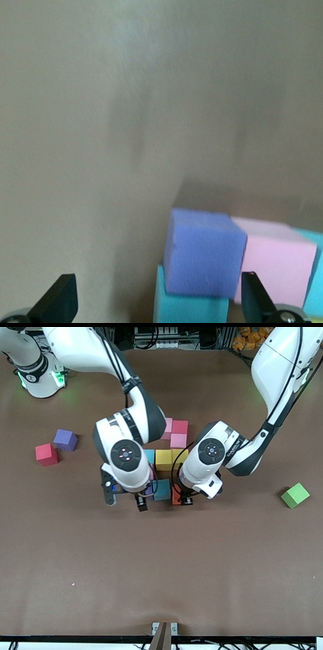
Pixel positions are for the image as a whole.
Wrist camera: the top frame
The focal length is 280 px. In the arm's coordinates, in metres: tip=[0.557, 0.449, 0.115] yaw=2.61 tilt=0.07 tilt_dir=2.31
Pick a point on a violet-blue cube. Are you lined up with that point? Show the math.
Violet-blue cube: at (204, 252)
Where the gripper would land: (158, 217)
Gap right in the picture ≈ 0.037 m
Gap up in the picture ≈ -0.013 m
Picture right, in the arm's axes = (cos(yaw), sin(yaw)) = (cos(2.61), sin(2.61)) = (-0.862, 0.507)
Picture up, in the arm's axes = (-sin(yaw), cos(yaw)) = (-0.507, -0.862)
Move = gap right · picture right + gap up · picture up = 0.037 · (-0.862, 0.507) + (-0.013) · (-0.507, -0.862) = (-0.025, 0.030) m
New position = tip + move = (0.557, 0.449) + (-0.025, 0.030) = (0.532, 0.479) m
Distance to move = √((-0.025)² + 0.030²) = 0.039 m
Lined up (within 0.02 m)? 0.039 ≥ 0.02, so no
